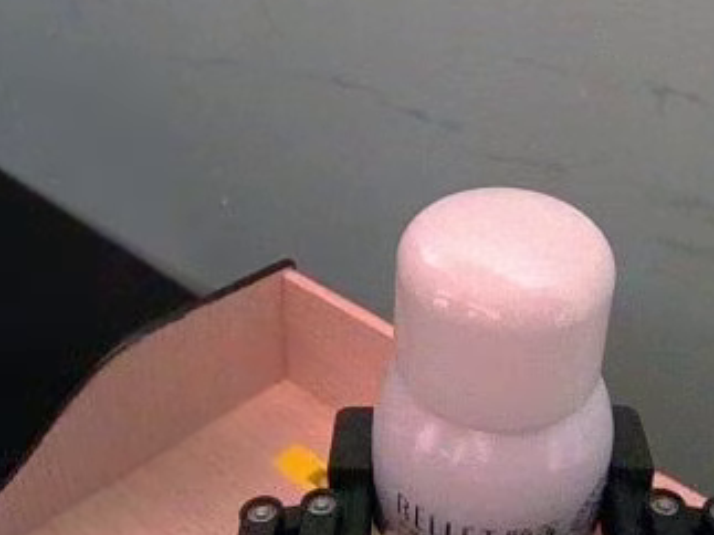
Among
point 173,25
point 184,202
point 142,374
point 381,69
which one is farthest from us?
point 184,202

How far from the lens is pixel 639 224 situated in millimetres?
339

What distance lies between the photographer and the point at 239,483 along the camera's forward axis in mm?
338

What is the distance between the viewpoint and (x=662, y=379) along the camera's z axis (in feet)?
1.189

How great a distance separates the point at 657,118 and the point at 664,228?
4.5 cm

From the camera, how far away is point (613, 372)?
0.380 metres

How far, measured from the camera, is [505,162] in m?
0.375

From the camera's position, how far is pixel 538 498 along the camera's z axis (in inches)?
5.28

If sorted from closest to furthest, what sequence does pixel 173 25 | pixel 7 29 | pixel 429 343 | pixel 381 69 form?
pixel 429 343 → pixel 381 69 → pixel 173 25 → pixel 7 29

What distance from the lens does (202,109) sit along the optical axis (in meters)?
0.523

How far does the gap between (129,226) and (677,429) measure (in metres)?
0.420

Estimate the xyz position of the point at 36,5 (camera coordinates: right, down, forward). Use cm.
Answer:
(-22.5, -18.5, 61.7)

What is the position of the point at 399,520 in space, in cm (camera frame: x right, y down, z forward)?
(0.7, 4.1, 14.6)

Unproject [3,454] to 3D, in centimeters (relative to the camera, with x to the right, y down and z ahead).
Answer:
(-18.0, 9.4, 47.8)

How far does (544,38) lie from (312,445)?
0.185m

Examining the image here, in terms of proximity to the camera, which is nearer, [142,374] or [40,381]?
[142,374]

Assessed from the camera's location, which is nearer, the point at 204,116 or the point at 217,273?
the point at 204,116

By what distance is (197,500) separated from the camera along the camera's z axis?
1.087ft

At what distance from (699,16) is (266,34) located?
0.240 metres

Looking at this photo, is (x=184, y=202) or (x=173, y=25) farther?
(x=184, y=202)

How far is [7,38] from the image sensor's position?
0.667 m

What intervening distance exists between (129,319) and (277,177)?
154 mm

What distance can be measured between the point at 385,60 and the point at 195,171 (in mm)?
194
